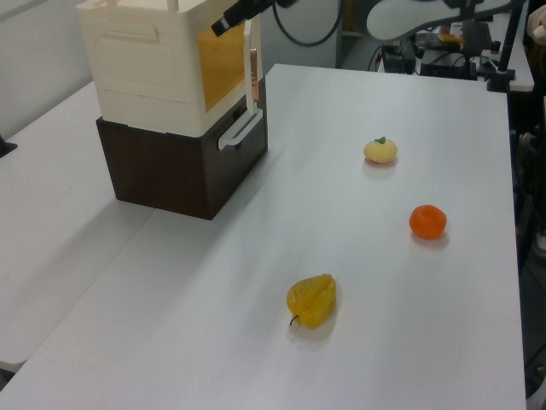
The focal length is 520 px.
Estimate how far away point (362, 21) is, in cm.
77.7
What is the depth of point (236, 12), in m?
0.958
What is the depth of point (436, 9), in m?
0.755
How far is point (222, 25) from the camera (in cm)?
88.1
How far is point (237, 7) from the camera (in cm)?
83.8
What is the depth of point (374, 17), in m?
0.756
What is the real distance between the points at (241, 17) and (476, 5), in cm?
35.7
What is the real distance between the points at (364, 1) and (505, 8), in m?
0.209
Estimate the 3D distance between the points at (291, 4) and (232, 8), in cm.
10.0
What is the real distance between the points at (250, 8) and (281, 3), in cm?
5.7
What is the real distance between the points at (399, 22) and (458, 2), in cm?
8.7
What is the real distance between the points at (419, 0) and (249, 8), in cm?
26.3
